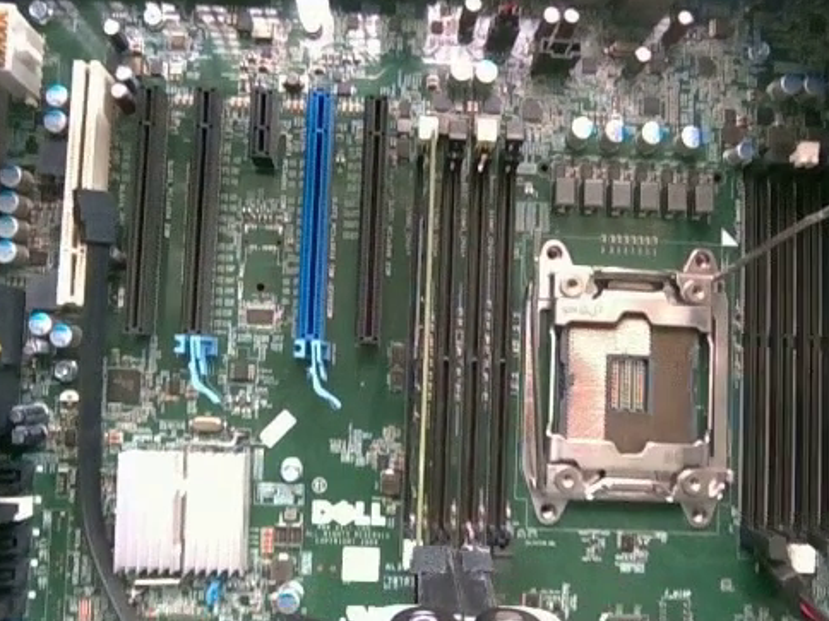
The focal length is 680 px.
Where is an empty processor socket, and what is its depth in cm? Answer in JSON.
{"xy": [627, 382], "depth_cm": 24.7}
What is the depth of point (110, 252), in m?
0.231
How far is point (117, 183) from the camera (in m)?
0.246
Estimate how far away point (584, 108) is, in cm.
25.4
